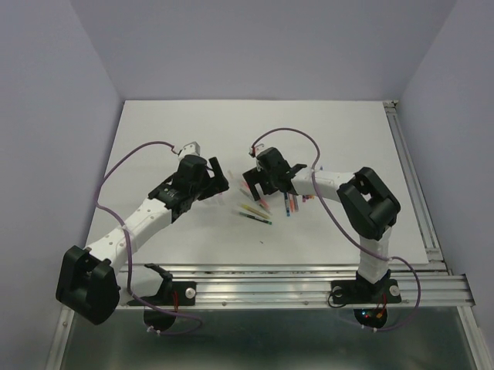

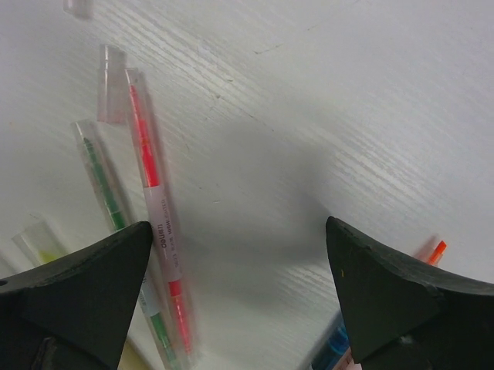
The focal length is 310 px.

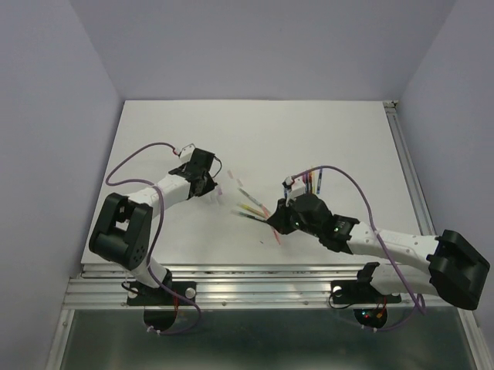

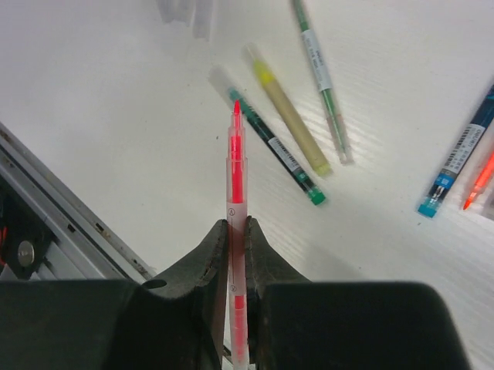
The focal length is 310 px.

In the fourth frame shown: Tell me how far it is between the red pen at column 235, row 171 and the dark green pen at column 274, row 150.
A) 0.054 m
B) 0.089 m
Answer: B
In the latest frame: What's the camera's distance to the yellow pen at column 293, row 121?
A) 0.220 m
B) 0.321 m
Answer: A
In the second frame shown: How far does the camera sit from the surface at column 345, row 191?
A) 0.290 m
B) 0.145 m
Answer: B
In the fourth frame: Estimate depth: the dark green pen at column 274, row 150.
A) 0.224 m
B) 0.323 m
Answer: A
